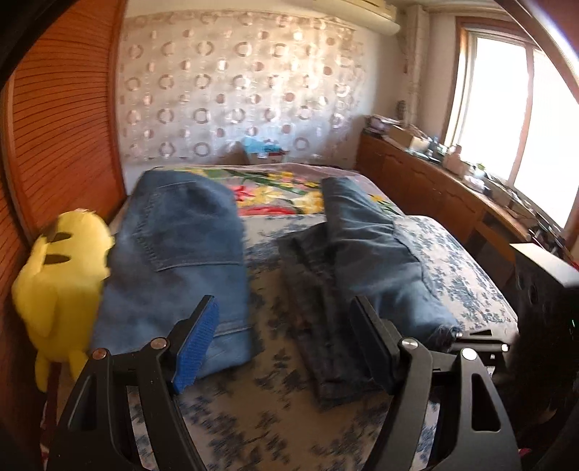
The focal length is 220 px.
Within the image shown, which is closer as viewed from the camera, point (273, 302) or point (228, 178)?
point (273, 302)

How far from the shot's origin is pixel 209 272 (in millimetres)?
213

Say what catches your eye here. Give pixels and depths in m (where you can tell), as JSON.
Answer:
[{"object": "floral bedspread", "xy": [275, 362], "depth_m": 0.193}, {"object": "wooden sideboard", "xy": [434, 188], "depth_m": 1.378}, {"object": "yellow plush toy", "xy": [61, 279]}]

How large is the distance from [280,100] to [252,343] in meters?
2.10

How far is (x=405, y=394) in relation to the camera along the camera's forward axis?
0.05 meters

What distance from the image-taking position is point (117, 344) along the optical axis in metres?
0.13

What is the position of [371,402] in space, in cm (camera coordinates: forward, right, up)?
(16.1, 8.3, -15.1)

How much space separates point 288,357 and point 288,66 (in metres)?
2.18

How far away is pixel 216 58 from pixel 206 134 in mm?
743

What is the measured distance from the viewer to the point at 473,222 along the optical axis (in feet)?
3.56

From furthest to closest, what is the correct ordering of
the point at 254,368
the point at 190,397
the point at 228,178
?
the point at 228,178, the point at 254,368, the point at 190,397

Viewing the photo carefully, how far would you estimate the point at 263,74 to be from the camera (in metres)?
1.56

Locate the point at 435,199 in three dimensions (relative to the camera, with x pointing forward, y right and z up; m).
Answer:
(1.376, 1.145, 0.333)

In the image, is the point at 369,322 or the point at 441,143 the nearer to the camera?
the point at 369,322

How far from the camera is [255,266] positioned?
299 mm

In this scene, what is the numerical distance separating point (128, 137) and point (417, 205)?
2623mm

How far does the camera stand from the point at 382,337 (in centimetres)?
7.3

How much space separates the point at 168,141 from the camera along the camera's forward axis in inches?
66.81
